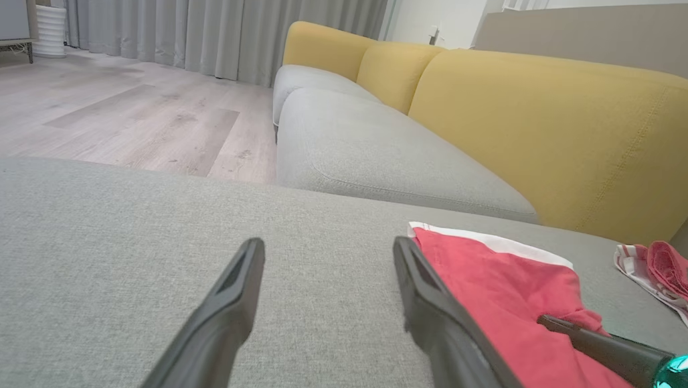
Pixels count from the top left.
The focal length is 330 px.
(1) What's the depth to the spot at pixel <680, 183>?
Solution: 689mm
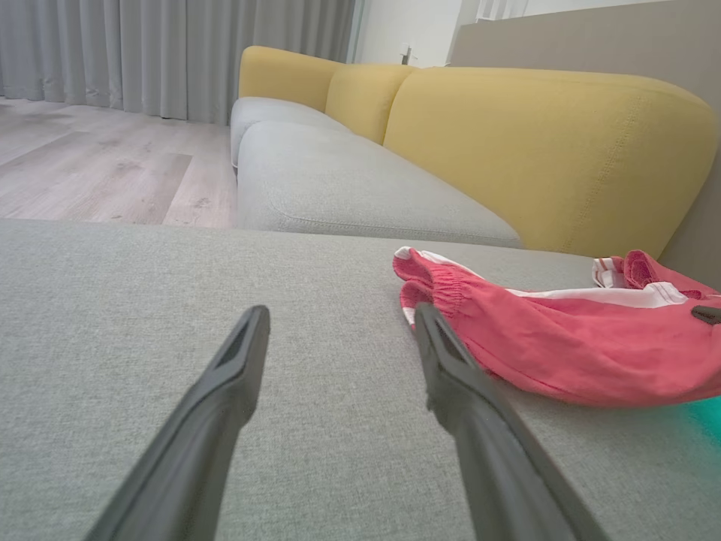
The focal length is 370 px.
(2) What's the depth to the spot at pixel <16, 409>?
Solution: 158mm
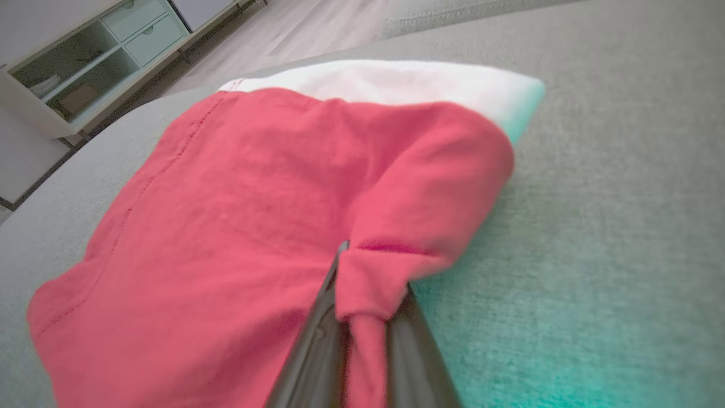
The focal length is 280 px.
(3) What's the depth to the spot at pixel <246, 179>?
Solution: 112mm
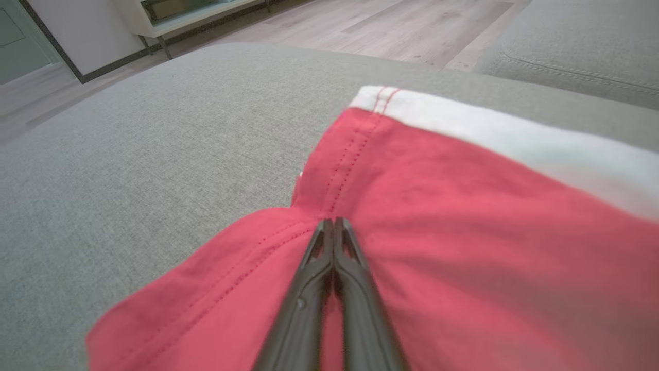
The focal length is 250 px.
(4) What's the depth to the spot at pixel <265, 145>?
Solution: 170mm
